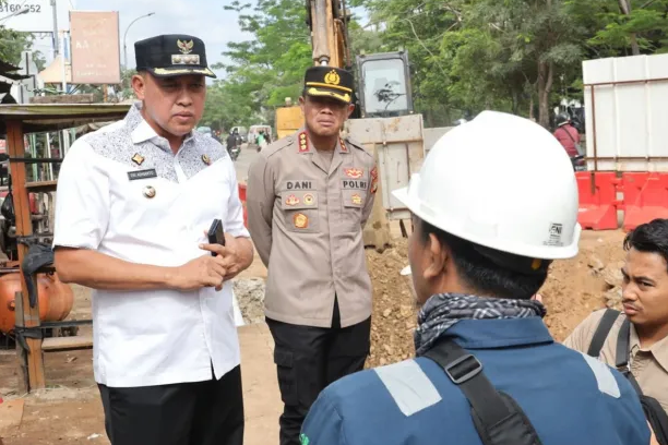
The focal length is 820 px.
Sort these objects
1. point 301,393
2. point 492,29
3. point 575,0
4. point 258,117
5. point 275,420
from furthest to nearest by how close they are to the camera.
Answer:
point 258,117 > point 492,29 > point 575,0 > point 275,420 > point 301,393

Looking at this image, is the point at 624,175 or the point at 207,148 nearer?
the point at 207,148

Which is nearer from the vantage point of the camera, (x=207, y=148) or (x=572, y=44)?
(x=207, y=148)

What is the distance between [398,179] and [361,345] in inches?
298

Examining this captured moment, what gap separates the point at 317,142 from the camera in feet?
13.5

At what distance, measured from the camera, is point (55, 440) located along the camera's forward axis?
506cm

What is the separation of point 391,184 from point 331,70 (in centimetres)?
743

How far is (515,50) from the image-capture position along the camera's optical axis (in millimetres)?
20925

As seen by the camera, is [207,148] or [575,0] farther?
[575,0]

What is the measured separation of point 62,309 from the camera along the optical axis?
24.0 feet

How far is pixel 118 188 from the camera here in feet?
8.81

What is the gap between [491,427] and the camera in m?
1.20

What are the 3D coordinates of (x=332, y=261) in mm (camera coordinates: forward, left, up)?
(3954, 8, -187)

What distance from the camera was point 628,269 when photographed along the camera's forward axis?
270 centimetres

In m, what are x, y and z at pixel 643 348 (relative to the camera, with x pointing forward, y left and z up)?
(2.55, -0.97, -0.39)

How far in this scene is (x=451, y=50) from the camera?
26.2m

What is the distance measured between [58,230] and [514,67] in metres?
20.5

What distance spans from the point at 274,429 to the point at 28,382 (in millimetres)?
1955

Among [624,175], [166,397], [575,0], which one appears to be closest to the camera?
[166,397]

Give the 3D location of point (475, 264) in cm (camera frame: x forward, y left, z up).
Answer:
(139, -24, -7)

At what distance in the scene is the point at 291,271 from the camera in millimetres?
3926

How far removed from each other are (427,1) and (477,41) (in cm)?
552

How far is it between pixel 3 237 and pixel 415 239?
7690 mm
